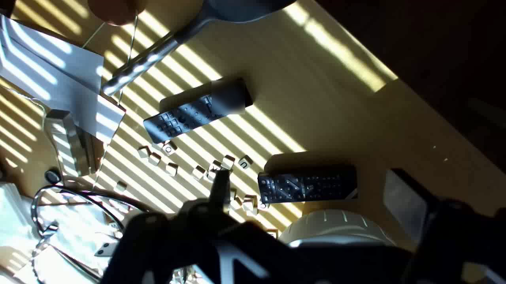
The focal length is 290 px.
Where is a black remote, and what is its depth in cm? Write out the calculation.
Pixel: (322, 182)
Endpoints: (259, 186), (356, 181)
Apparent size = sqrt((356 - 259)^2 + (186 - 181)^2) = 97 px
Physical size: about 15.7 cm
Depth = focal length * physical size / apparent size = 290 * 15.7 / 97 = 46.9 cm
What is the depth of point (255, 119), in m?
0.474
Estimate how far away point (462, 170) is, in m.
0.446
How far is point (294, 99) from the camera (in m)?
0.451
